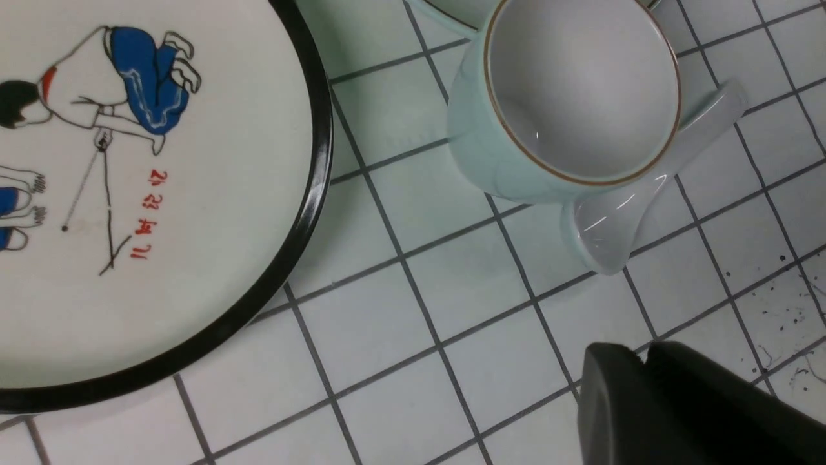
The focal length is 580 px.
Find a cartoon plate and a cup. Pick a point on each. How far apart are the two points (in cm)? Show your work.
Cartoon plate: at (168, 112), depth ≈ 21.7 cm
Cup: at (563, 108), depth ≈ 22.4 cm
Gap in the image plane ≈ 14.9 cm
Depth gap = 22.4 - 21.7 = 0.7 cm
Distance = √(gap in the image plane² + depth gap²) = √(14.9² + 0.7²) = 14.9 cm
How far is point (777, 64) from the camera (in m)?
0.31
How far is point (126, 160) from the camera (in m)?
0.21
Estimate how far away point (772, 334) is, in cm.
28.2
